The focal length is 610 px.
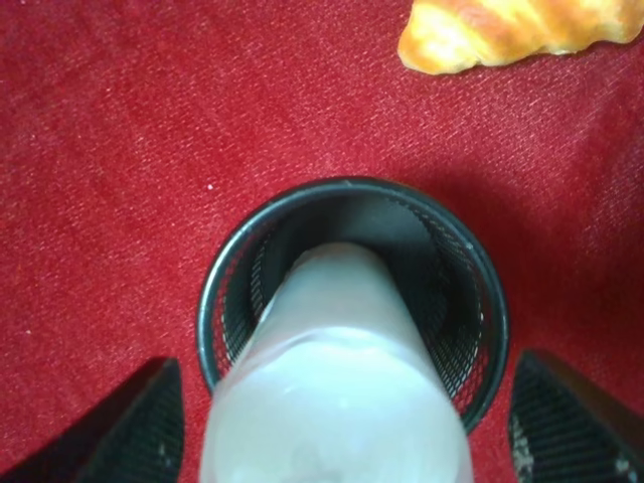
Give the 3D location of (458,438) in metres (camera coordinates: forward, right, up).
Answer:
(0.111, 0.024, -0.035)

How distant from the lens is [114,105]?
0.853 feet

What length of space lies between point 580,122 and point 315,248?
0.12 metres

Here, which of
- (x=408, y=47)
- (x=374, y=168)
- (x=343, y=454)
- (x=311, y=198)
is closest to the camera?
(x=343, y=454)

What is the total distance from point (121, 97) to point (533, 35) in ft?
0.55

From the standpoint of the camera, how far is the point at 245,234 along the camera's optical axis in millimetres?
169

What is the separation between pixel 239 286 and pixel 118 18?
0.431 feet

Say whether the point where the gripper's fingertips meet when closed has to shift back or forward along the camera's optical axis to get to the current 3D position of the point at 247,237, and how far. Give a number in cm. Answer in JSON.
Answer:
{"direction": "forward", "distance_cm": 4.6}

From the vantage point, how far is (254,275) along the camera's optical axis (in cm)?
23.5

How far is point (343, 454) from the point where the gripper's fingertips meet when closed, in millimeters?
21

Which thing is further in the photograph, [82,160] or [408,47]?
[82,160]

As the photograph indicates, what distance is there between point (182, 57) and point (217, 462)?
195 millimetres

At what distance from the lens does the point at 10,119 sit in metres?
0.26

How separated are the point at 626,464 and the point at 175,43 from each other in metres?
0.23

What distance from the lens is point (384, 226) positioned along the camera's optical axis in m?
0.25

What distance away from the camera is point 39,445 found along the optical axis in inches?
11.10

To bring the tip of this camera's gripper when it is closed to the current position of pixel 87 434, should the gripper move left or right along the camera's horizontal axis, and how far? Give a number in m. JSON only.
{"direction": "left", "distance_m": 0.039}

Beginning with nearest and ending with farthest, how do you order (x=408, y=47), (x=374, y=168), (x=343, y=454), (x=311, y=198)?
(x=343, y=454), (x=311, y=198), (x=408, y=47), (x=374, y=168)

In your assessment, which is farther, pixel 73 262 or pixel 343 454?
pixel 73 262

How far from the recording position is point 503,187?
26.0cm

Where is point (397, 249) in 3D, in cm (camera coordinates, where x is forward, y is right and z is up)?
(25.5, 2.9, -0.2)

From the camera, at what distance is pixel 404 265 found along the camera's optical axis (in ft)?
0.84

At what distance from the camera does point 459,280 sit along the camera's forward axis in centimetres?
21.5

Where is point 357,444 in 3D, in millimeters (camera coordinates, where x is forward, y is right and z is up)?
(105, 5, -34)

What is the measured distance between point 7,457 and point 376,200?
206mm

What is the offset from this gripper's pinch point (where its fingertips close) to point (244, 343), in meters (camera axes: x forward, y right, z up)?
(0.079, -0.031, -0.003)

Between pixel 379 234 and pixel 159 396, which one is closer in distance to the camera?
pixel 159 396
